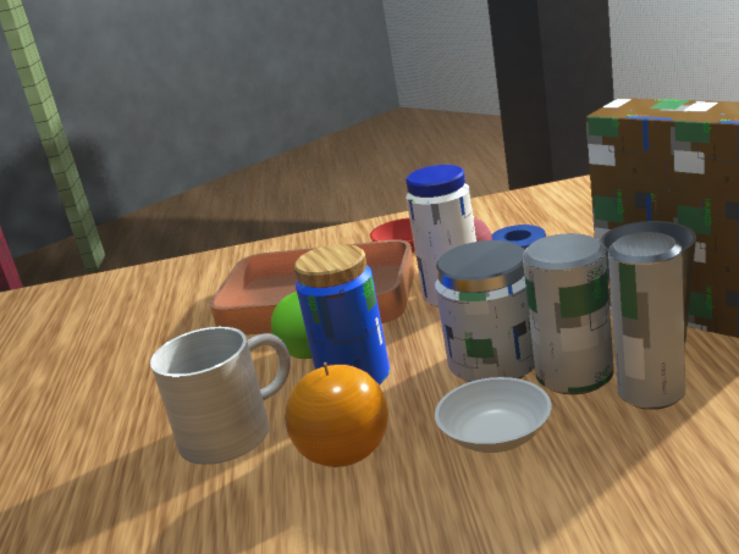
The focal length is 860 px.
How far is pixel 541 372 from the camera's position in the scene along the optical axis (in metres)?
0.73

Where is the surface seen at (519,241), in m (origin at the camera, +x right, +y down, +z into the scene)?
(0.171, -0.041, 0.981)

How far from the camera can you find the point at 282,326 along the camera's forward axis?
0.83m

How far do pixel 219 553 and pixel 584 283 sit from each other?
0.34 metres

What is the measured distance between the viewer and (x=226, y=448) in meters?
0.72

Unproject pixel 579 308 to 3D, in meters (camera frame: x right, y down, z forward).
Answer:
(0.166, 0.025, 0.681)

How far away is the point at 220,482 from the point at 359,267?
210 mm

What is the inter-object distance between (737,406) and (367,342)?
0.30m

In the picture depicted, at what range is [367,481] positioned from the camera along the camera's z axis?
664 millimetres

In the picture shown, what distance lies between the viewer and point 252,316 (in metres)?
0.92

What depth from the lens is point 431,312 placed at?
900 millimetres

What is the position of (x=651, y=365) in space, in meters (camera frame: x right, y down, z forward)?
(0.217, 0.068, 0.660)

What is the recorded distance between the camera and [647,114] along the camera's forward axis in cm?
73.9

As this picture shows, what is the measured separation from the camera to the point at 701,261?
0.74 meters

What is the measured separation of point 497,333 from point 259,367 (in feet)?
0.84

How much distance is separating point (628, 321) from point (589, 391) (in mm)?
86

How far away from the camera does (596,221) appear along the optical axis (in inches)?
31.66

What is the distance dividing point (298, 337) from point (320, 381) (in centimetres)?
16.1
